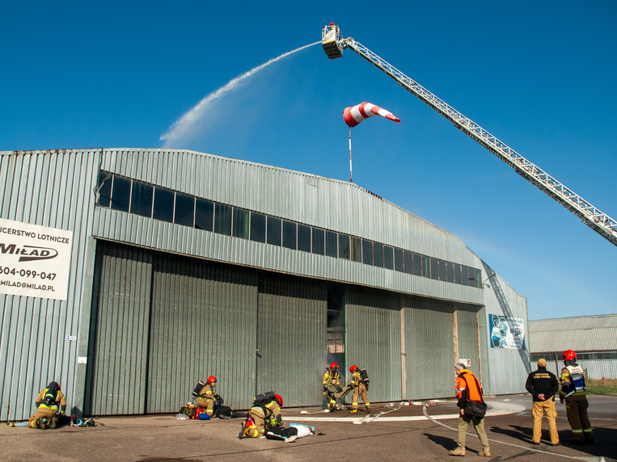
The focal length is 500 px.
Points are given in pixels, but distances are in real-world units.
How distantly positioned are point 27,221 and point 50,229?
64 cm

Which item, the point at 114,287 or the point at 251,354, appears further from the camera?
the point at 251,354

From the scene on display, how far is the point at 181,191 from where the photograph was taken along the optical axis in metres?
18.7

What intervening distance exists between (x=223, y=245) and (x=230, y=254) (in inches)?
20.0

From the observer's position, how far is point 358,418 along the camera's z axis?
16914 millimetres

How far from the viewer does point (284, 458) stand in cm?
935

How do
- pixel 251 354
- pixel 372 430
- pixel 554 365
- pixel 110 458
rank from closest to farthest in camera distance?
pixel 110 458
pixel 372 430
pixel 251 354
pixel 554 365

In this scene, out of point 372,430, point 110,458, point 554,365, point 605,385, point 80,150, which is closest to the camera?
point 110,458

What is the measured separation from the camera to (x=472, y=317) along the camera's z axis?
33198mm

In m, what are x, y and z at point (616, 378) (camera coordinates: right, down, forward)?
(32.14, 15.40, 52.35)

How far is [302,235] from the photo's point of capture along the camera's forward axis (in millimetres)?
22752

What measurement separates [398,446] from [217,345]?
10078 mm

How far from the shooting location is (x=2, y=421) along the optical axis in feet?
44.8

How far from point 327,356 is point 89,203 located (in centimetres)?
1339

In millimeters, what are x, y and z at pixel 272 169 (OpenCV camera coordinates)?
(-1573, -2732, 22242)

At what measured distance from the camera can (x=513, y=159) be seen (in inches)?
1175

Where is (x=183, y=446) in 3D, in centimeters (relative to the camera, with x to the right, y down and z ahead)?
(-261, 449, 1050)

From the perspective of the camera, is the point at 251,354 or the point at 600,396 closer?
the point at 251,354

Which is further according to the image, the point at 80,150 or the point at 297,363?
the point at 297,363

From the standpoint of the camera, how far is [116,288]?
16.7m

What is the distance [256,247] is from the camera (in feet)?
67.7

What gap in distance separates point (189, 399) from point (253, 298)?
4.77 m

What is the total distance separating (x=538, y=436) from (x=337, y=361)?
1414cm
